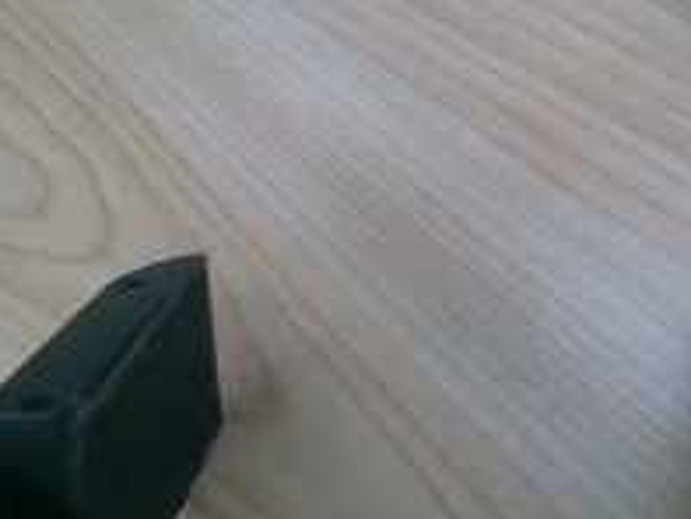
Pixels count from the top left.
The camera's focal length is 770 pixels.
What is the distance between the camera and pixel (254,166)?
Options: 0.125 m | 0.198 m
0.125 m
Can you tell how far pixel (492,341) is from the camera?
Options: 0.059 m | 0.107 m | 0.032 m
0.107 m
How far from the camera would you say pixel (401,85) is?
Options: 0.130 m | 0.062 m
0.130 m
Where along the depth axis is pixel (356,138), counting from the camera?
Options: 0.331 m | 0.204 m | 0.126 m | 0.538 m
0.126 m
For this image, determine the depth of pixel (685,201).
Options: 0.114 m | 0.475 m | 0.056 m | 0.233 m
0.114 m
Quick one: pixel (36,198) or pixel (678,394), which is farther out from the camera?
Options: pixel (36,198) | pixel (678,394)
pixel (36,198)
